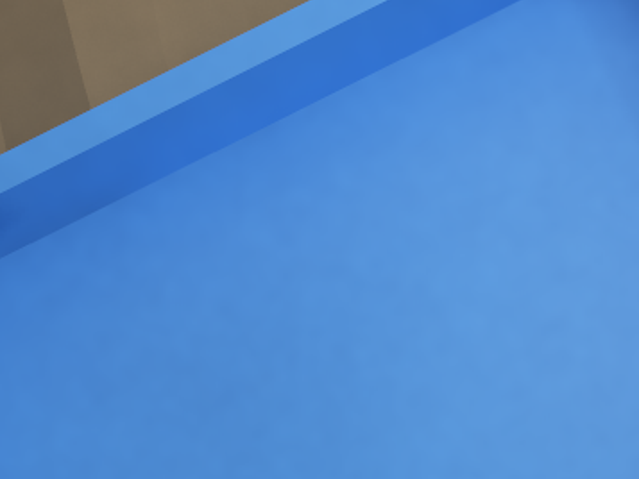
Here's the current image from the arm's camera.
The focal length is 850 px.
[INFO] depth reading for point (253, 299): 240 millimeters
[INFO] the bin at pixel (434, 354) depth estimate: 233 millimeters
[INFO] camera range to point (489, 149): 235 millimeters
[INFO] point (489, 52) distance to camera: 237 millimeters
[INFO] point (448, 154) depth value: 236 millimeters
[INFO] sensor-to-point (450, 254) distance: 234 millimeters
